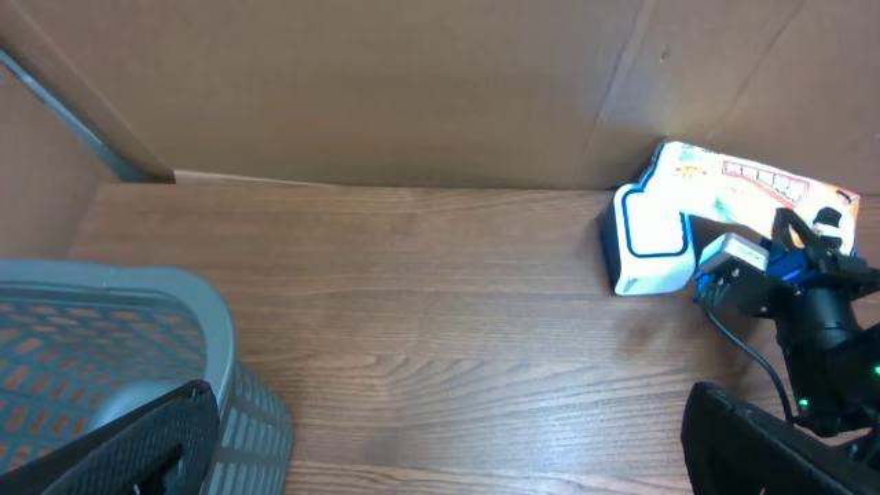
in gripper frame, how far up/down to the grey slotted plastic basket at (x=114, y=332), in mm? Shift 157 mm down.
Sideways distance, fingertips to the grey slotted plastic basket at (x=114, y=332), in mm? Looks like 277 mm to the left.
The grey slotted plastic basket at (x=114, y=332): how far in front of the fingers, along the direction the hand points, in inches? About 9.2 in.
